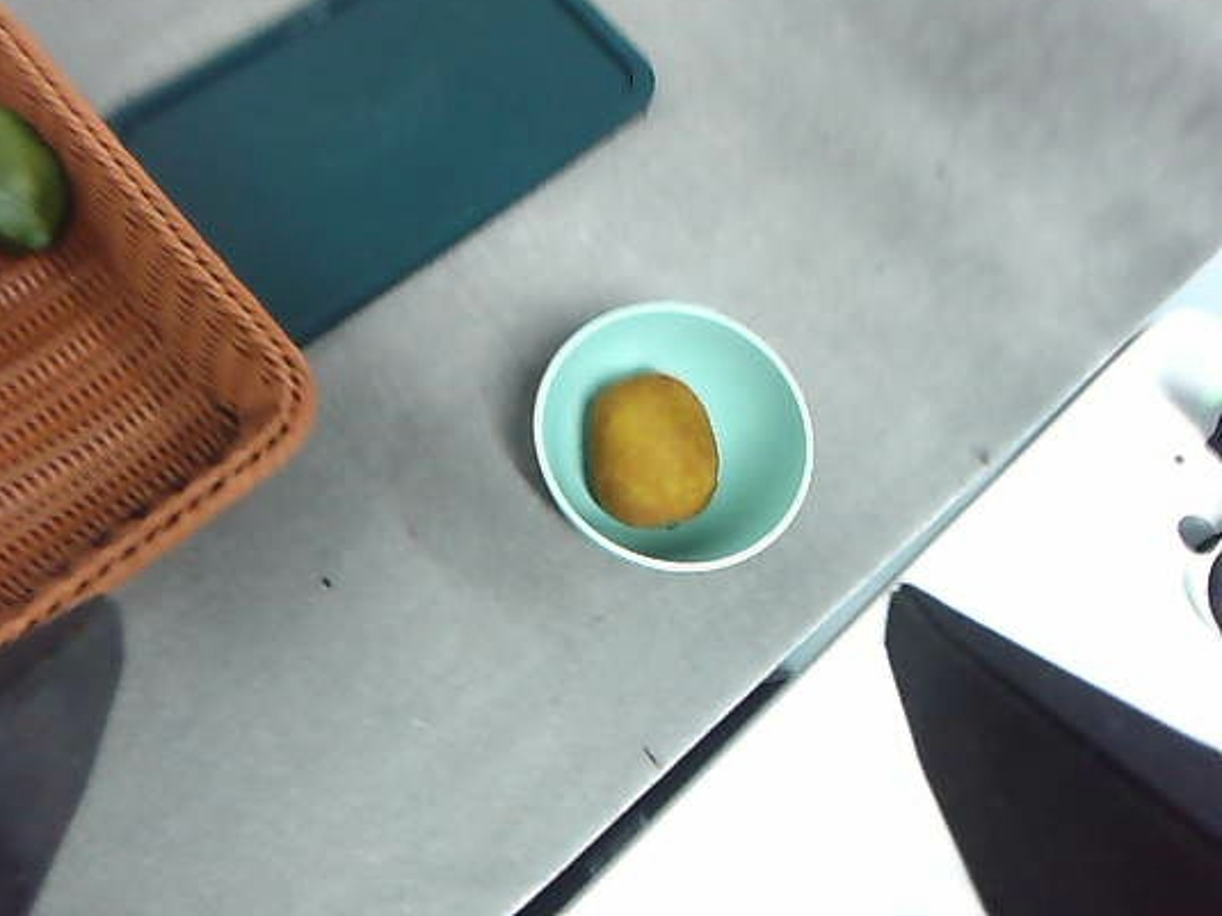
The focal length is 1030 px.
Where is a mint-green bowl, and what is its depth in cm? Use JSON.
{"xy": [748, 389], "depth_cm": 47.3}
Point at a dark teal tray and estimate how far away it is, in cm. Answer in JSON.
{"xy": [366, 129], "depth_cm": 55.0}
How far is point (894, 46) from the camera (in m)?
0.61
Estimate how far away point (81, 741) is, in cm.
11.2
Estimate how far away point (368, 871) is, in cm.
41.9
